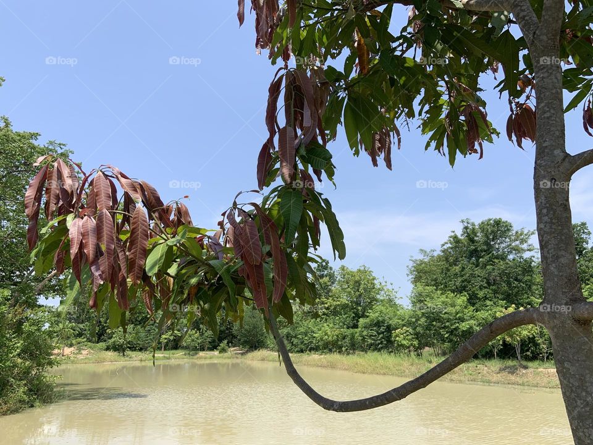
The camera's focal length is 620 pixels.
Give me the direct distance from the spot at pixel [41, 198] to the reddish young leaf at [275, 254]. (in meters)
0.71 meters

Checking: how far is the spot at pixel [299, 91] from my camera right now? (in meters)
1.76 meters

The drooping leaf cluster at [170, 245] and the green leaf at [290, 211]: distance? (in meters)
0.37 meters

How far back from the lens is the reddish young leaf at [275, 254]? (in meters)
1.62 meters

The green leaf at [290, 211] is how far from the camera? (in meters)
1.60 meters

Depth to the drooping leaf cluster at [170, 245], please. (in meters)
1.74 meters

